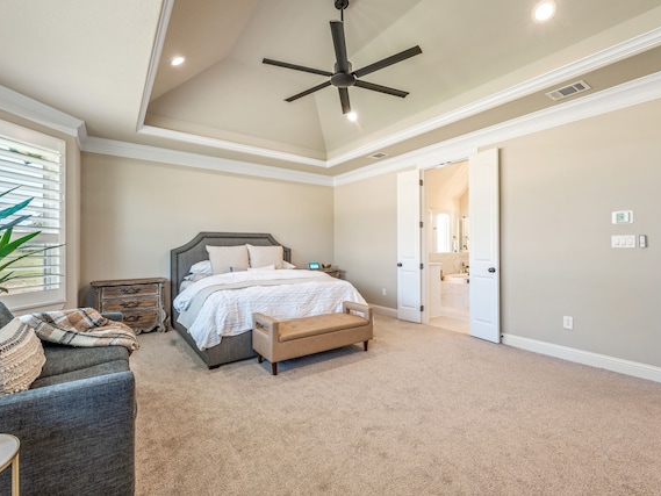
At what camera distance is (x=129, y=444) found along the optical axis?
56.0 inches

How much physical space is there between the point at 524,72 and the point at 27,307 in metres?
5.33

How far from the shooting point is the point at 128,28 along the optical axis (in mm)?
2165

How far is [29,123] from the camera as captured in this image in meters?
3.27

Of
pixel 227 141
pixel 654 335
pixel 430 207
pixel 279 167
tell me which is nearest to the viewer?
pixel 654 335

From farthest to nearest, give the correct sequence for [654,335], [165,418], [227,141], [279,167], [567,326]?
[279,167]
[227,141]
[567,326]
[654,335]
[165,418]

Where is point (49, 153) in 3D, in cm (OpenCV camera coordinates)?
(-292, -98, 343)

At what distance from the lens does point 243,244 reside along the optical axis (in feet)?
18.0

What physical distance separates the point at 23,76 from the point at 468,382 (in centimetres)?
456

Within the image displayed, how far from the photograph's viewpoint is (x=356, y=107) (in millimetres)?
4804

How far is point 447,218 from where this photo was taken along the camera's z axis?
7682mm

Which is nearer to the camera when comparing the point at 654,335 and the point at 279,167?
the point at 654,335

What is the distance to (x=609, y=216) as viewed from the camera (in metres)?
3.16

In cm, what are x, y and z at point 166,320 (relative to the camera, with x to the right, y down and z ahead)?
(-227, 100, 458)

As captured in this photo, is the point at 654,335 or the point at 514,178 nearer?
the point at 654,335

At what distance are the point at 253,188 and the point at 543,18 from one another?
173 inches

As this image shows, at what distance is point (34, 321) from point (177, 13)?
2673mm

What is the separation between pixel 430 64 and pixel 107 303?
4.80 m

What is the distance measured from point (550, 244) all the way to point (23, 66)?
16.7ft

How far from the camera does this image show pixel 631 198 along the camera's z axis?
3.03 meters

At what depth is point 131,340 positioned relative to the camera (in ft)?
7.94

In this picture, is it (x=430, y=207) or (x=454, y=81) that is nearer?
(x=454, y=81)

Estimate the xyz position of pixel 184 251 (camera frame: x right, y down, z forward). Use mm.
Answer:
(-2189, 51, 4934)
